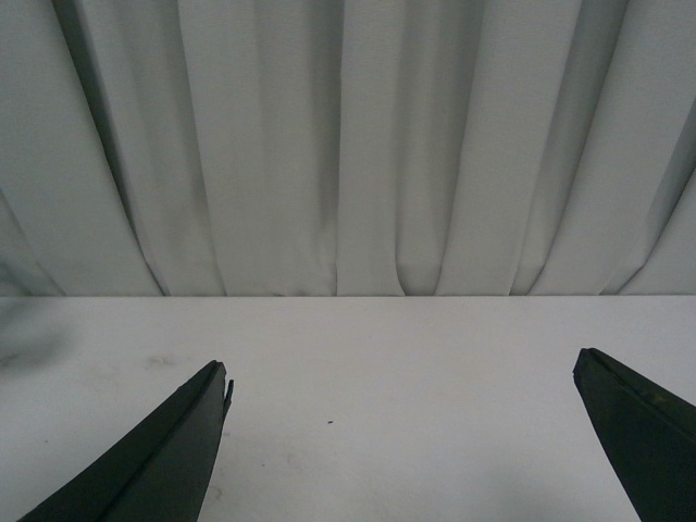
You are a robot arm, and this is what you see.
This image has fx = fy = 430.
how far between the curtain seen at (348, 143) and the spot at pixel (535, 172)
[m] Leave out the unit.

0.199

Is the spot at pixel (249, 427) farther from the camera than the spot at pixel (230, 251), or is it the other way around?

spot at pixel (230, 251)

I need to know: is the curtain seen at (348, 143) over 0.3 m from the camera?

yes

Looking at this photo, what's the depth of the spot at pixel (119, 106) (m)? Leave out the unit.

0.407

